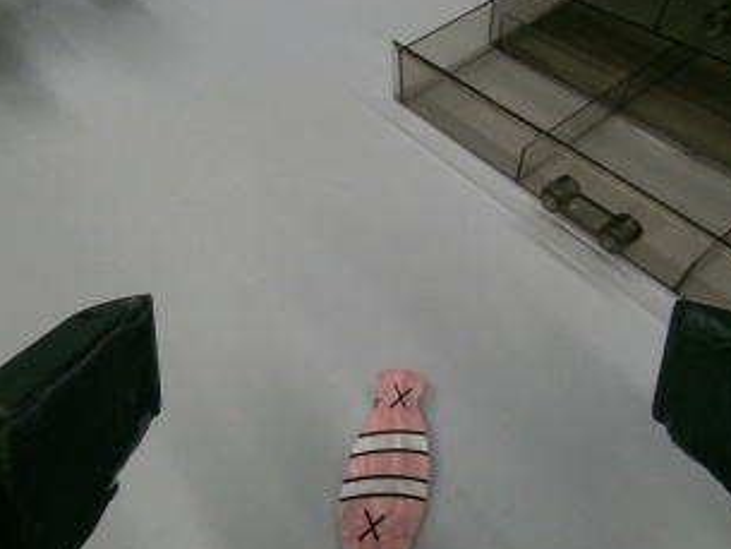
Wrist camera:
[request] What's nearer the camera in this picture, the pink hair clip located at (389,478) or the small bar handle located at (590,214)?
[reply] The pink hair clip
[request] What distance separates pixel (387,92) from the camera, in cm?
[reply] 25.7 centimeters
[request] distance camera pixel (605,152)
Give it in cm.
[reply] 22.3 centimeters
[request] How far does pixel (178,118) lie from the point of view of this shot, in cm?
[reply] 25.5 centimeters
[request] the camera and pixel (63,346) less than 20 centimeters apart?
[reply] Yes
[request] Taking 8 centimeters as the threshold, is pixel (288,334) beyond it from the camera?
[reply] Yes
